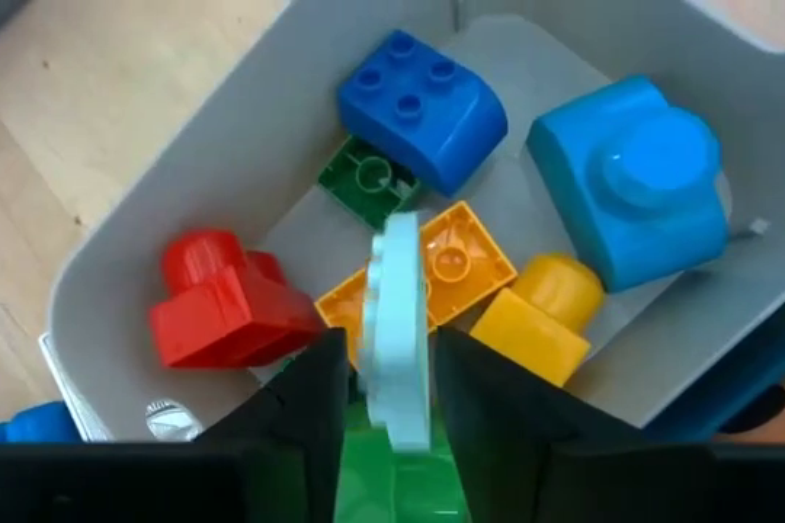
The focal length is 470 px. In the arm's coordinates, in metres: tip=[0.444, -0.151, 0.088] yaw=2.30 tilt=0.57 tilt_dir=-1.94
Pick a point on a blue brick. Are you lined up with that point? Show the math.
Blue brick: at (422, 99)
Spot straight below the gripper: (389, 343)
Gap right in the picture ≈ 0.006 m
Gap up in the picture ≈ 0.074 m
Picture right, in the arm's axes = (cos(yaw), sin(yaw)) = (cos(2.30), sin(2.30)) = (-0.666, 0.746)
Picture up, in the arm's axes = (-sin(yaw), cos(yaw)) = (-0.746, -0.666)
Move = gap right * picture right + gap up * picture up = 0.006 * (-0.666, 0.746) + 0.074 * (-0.746, -0.666) = (-0.059, -0.045) m
Target = tip + move = (0.444, -0.151) + (-0.059, -0.045) = (0.385, -0.196) m
Length of the move = sqrt((-0.059)^2 + (-0.045)^2) = 0.074 m
Lined up (within 0.02 m)? 0.074 >= 0.02, so no
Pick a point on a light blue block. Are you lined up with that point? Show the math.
Light blue block: at (396, 314)
Spot straight below the gripper: (389, 343)
Gap right in the picture ≈ 0.005 m
Gap up in the picture ≈ 0.006 m
Picture right, in the arm's axes = (cos(yaw), sin(yaw)) = (cos(2.30), sin(2.30)) = (-0.666, 0.746)
Picture up, in the arm's axes = (-sin(yaw), cos(yaw)) = (-0.746, -0.666)
Move = gap right * picture right + gap up * picture up = 0.005 * (-0.666, 0.746) + 0.006 * (-0.746, -0.666) = (-0.008, 0.000) m
Target = tip + move = (0.444, -0.151) + (-0.008, 0.000) = (0.436, -0.151) m
Length of the move = sqrt((-0.008)^2 + 0.000^2) = 0.008 m
Lined up (within 0.02 m)? 0.008 < 0.02, so yes
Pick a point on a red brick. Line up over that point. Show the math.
Red brick: at (223, 314)
Spot straight below the gripper: (389, 343)
Gap right in the picture ≈ -0.049 m
Gap up in the picture ≈ 0.007 m
Picture right, in the arm's axes = (cos(yaw), sin(yaw)) = (cos(2.30), sin(2.30)) = (-0.666, 0.746)
Picture up, in the arm's axes = (-sin(yaw), cos(yaw)) = (-0.746, -0.666)
Move = gap right * picture right + gap up * picture up = -0.049 * (-0.666, 0.746) + 0.007 * (-0.746, -0.666) = (0.027, -0.041) m
Target = tip + move = (0.444, -0.151) + (0.027, -0.041) = (0.471, -0.192) m
Length of the move = sqrt(0.027^2 + (-0.041)^2) = 0.049 m
Lined up before the move (within 0.02 m)? 0.049 >= 0.02, so no
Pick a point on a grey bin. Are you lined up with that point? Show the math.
Grey bin: at (133, 254)
Spot straight below the gripper: (389, 343)
Gap right in the picture ≈ -0.079 m
Gap up in the picture ≈ 0.025 m
Picture right, in the arm's axes = (cos(yaw), sin(yaw)) = (cos(2.30), sin(2.30)) = (-0.666, 0.746)
Picture up, in the arm's axes = (-sin(yaw), cos(yaw)) = (-0.746, -0.666)
Move = gap right * picture right + gap up * picture up = -0.079 * (-0.666, 0.746) + 0.025 * (-0.746, -0.666) = (0.034, -0.076) m
Target = tip + move = (0.444, -0.151) + (0.034, -0.076) = (0.478, -0.227) m
Length of the move = sqrt(0.034^2 + (-0.076)^2) = 0.083 m
Lined up (within 0.02 m)? 0.083 >= 0.02, so no
